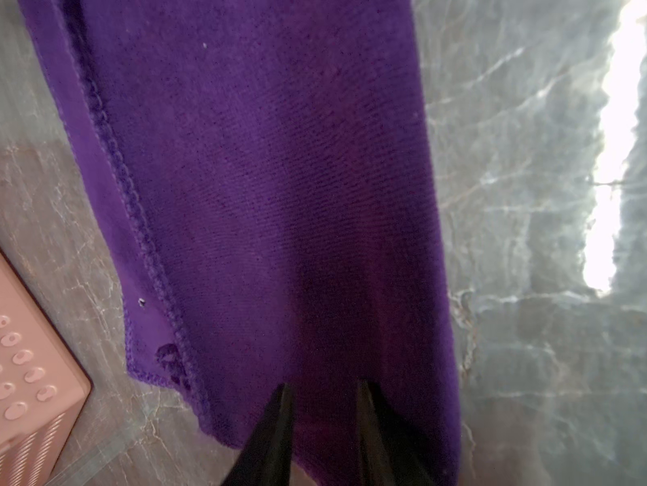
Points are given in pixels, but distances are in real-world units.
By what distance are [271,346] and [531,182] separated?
0.306 ft

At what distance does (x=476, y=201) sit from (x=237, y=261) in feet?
0.255

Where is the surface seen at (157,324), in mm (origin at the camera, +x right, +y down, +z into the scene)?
(-82, 38, 136)

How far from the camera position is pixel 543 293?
6.5 centimetres

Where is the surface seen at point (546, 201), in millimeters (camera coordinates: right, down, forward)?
(50, -9, 60)

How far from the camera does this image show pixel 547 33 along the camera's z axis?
0.053 meters

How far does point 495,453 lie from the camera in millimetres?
81

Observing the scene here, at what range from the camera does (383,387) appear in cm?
8.4

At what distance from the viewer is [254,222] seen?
91 mm

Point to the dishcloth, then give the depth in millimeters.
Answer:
(267, 188), 85 millimeters

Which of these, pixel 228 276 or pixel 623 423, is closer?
pixel 623 423

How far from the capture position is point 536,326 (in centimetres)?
6.8

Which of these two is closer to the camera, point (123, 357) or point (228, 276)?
point (228, 276)

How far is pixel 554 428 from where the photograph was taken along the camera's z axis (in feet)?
0.237

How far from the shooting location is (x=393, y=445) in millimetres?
66

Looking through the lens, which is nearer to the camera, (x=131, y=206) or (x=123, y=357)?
(x=131, y=206)

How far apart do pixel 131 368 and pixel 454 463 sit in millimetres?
161

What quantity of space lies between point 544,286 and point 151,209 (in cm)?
13.7
